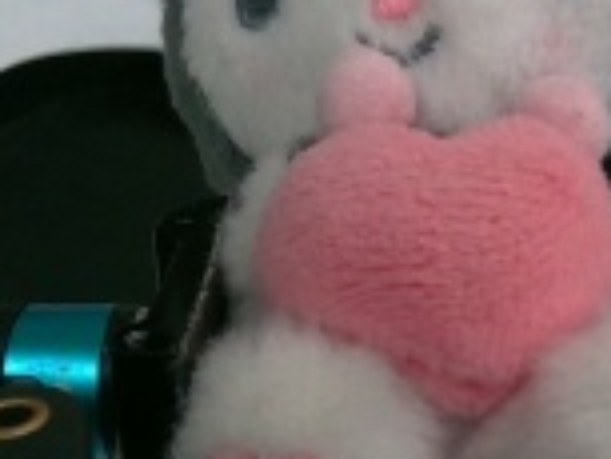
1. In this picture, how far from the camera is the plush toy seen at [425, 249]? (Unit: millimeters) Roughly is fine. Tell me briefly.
I'd estimate 69 millimeters.
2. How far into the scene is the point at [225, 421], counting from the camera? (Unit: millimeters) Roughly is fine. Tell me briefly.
Approximately 72 millimeters.
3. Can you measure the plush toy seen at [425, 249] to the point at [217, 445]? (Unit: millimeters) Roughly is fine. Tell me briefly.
I'd say 23 millimeters.
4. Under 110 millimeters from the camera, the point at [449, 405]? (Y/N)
Y.
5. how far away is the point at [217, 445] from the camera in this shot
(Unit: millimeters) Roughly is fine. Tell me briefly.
About 72 millimeters from the camera.
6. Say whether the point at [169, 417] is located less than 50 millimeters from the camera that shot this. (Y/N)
N.
